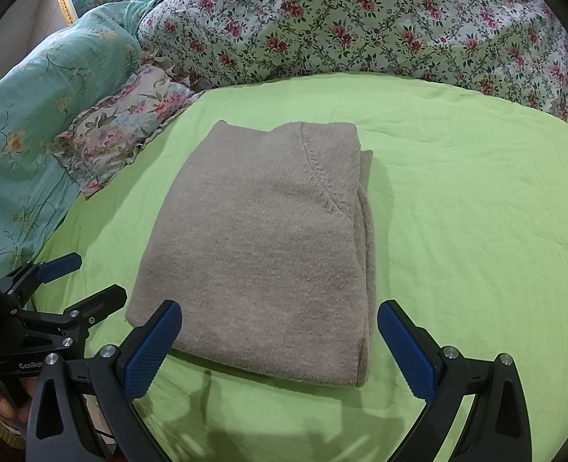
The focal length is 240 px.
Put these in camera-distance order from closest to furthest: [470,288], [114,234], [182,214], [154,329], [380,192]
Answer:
1. [154,329]
2. [470,288]
3. [182,214]
4. [380,192]
5. [114,234]

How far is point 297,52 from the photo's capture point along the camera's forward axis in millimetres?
420

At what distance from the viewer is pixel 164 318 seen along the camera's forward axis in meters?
0.091

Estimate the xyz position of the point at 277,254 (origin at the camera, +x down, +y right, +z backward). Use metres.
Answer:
(0.018, -0.005, -0.183)

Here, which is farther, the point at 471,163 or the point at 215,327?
the point at 471,163

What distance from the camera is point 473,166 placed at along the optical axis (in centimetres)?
23.2

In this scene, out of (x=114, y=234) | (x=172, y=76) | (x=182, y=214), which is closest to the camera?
(x=182, y=214)

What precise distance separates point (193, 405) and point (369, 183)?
0.297 metres

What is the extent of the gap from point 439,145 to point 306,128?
0.640 feet

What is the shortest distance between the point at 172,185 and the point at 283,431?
270 millimetres

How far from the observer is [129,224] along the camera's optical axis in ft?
1.108

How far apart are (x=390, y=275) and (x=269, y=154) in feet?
0.578

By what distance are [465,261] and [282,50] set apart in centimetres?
52.2

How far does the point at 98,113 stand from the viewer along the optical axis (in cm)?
42.4

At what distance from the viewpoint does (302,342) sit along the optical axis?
0.149m

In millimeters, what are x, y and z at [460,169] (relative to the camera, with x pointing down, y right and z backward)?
(-80, 229, -236)

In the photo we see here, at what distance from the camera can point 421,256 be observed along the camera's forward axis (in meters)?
0.194

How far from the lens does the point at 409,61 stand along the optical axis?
34.1 cm

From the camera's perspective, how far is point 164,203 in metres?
0.237

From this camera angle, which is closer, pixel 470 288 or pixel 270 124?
pixel 470 288

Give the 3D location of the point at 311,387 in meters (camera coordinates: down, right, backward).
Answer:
(0.119, 0.022, -0.152)

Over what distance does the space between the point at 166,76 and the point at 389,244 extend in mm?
692

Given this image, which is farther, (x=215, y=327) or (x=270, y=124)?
(x=270, y=124)
